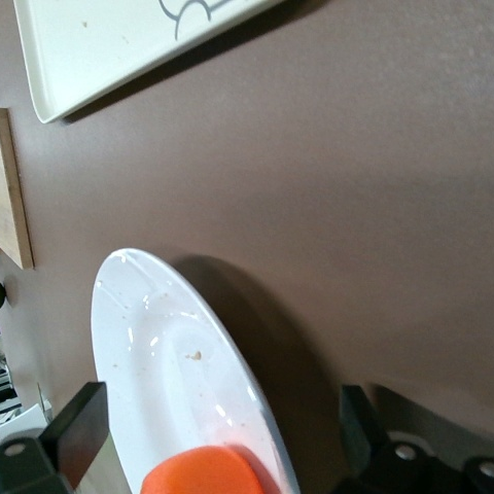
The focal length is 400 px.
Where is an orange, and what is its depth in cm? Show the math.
Location: (206, 468)
Edge pixels: (152, 469), (251, 469)
Apparent size = 251 - 152 = 99 px
True size ≈ 4.8 cm
Distance from the camera = focal length · true size / apparent size = 400 · 4.8 / 99 = 19.4 cm
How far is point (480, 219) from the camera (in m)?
0.110
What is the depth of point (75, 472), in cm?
12.2
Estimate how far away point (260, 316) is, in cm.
19.4
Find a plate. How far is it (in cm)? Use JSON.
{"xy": [183, 390], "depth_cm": 25.7}
